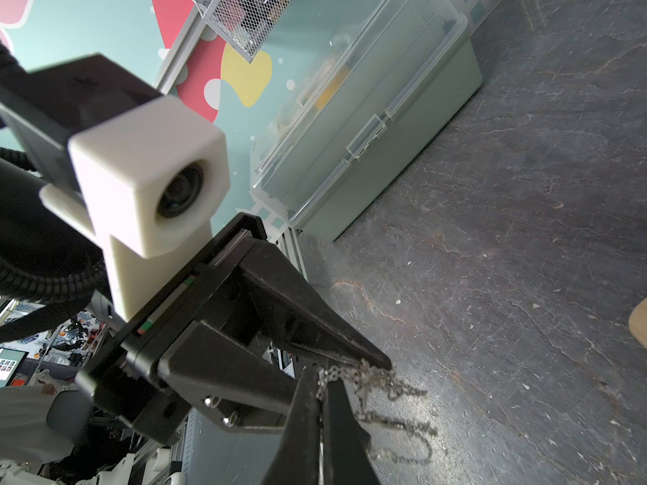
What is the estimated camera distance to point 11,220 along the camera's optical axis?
10.9cm

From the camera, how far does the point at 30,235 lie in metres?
0.117

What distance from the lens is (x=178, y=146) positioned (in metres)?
0.073

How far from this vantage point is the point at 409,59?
427mm

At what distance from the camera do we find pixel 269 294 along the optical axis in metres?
0.139

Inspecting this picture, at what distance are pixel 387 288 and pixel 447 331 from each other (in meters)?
0.115

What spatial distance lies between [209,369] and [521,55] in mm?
605

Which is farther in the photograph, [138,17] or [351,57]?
[138,17]

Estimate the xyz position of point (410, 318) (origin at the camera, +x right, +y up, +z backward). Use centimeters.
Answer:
(12.4, -10.0, -39.2)

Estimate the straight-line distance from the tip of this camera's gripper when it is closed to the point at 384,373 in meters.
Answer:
0.031

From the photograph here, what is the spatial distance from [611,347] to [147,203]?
1.170 ft

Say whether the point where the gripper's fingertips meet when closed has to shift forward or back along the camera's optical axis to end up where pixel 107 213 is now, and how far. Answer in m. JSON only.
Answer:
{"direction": "back", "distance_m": 0.020}

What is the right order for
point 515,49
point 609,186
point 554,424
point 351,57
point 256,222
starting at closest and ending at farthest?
1. point 256,222
2. point 554,424
3. point 609,186
4. point 351,57
5. point 515,49

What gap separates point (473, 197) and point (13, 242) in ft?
1.503

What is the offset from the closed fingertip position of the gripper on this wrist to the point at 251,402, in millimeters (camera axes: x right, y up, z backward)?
(-29, -14, -18)

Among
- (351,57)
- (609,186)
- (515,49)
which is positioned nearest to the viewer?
(609,186)

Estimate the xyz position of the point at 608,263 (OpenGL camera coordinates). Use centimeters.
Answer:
(27.4, -1.9, -26.7)

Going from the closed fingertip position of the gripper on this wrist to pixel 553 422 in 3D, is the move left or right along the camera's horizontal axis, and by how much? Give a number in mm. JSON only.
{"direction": "right", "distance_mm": 206}

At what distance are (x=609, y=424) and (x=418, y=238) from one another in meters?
0.269

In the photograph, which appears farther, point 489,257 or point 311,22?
point 311,22

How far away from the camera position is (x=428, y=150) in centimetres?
51.2

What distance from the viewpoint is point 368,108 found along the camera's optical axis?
45.5cm

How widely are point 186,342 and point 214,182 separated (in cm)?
6.7

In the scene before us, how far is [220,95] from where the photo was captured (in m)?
0.575

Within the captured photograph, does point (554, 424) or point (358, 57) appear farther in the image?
point (358, 57)

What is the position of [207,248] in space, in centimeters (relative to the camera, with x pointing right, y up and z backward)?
(-6.1, -0.3, -14.2)

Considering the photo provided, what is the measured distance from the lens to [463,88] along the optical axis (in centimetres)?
46.3
